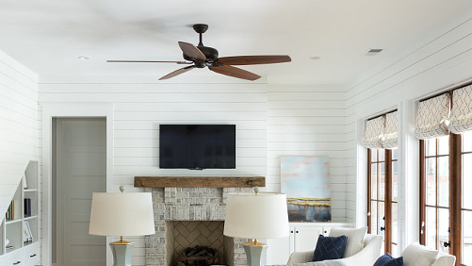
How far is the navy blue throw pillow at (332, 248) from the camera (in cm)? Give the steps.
Edges: (314, 250), (345, 250)
Real size: about 33.6 cm
Apparent size = 345 - 314 = 31 px
Focal length: about 480 px
Distance = focal length * real size / apparent size = 480 * 33.6 / 31 = 520.3 cm
